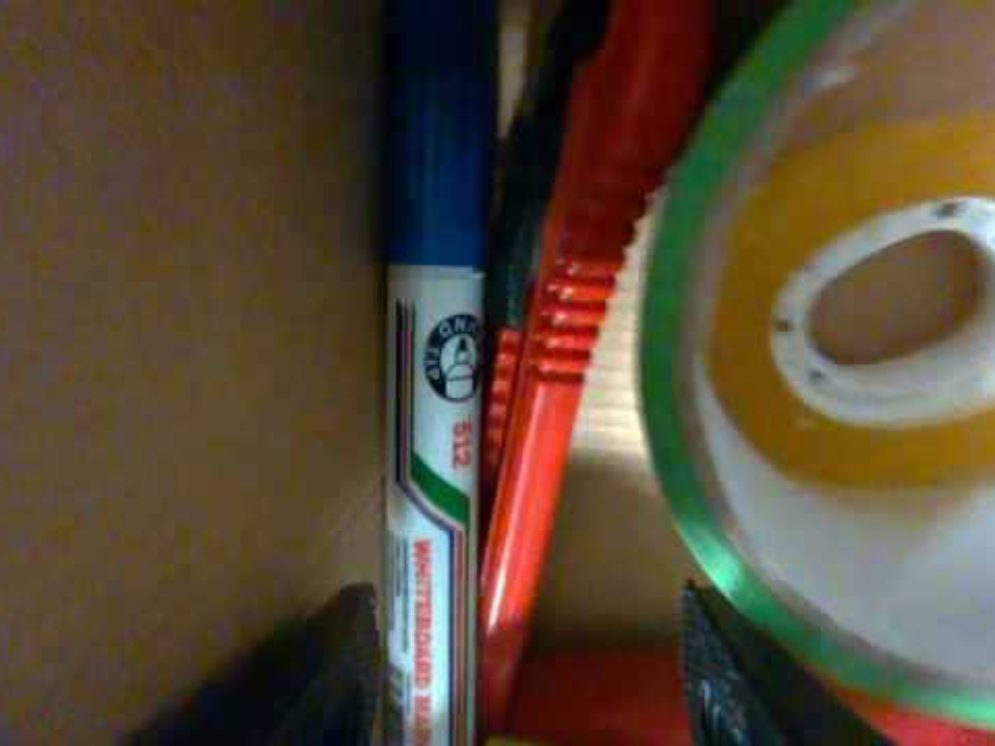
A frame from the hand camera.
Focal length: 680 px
(1) In the wrist cam, what up/down offset separates the end effector's pointing axis from the yellow roll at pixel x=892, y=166?
1) down: 5.7 centimetres
2) up: 5.7 centimetres
Solution: 2
(2) If the hand keeps moving straight where it points, how far until the fingertips are level with the yellow roll?
1) 3.4 centimetres
2) 2.2 centimetres
3) 1.4 centimetres
4) 5.2 centimetres
Solution: 1
(3) Tell me the sideways offset of the yellow roll relative to the end effector.
1) right: 5.4 centimetres
2) left: 5.4 centimetres
Solution: 1
